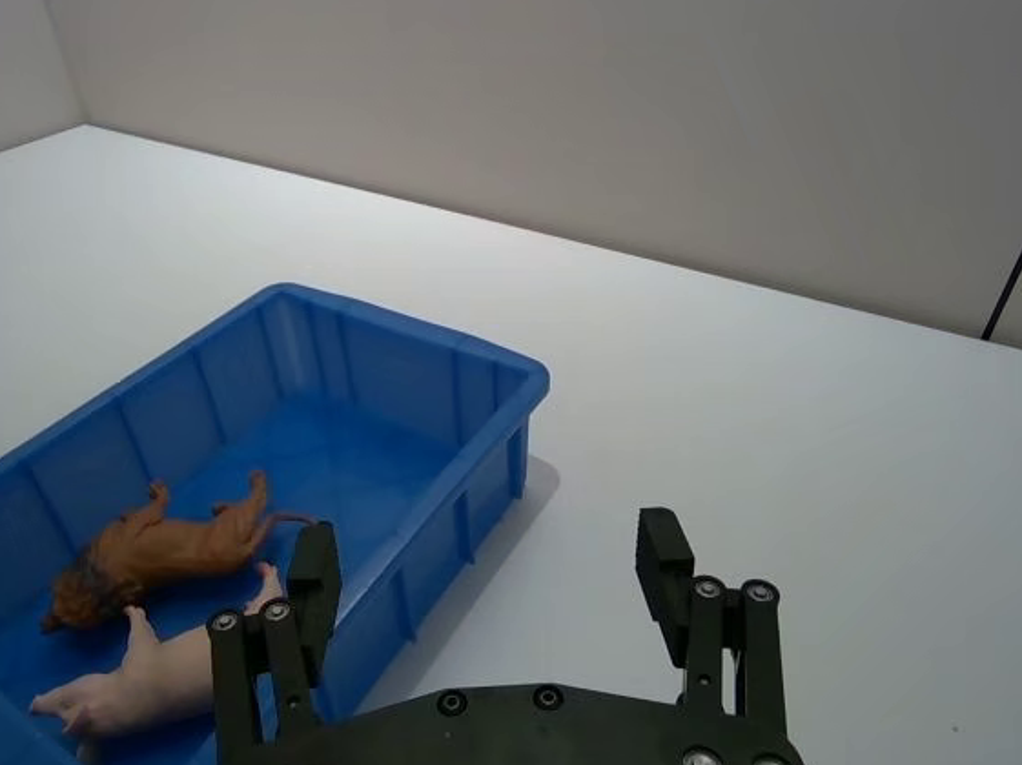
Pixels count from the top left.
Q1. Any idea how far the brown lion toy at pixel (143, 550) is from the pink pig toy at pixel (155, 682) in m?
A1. about 0.063 metres

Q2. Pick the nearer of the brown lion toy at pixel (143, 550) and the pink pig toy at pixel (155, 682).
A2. the pink pig toy

